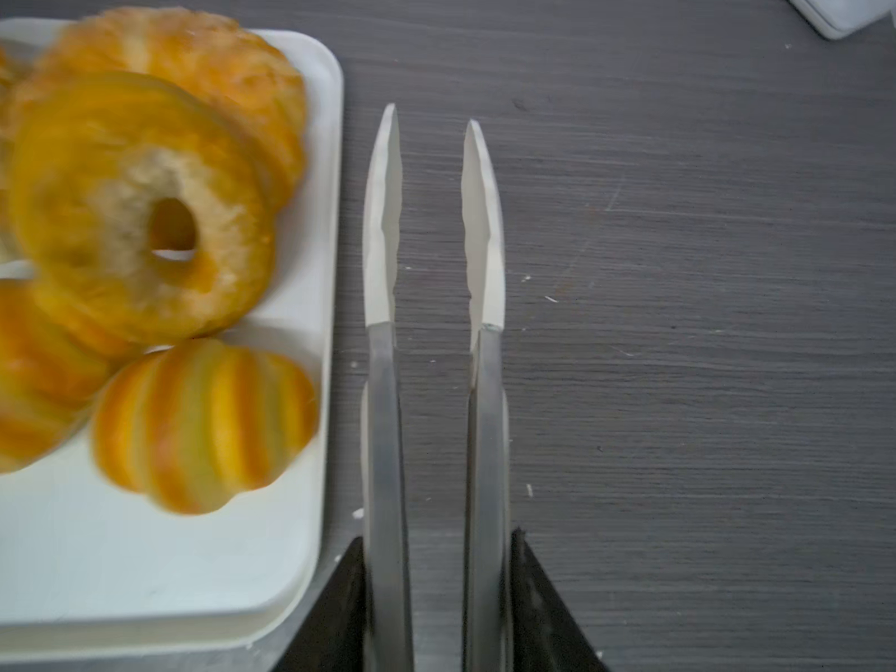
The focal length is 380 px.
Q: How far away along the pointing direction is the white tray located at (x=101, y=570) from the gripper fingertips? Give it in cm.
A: 4.7 centimetres
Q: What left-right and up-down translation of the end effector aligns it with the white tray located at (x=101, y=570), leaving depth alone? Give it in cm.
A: left by 15.0 centimetres and down by 7.5 centimetres
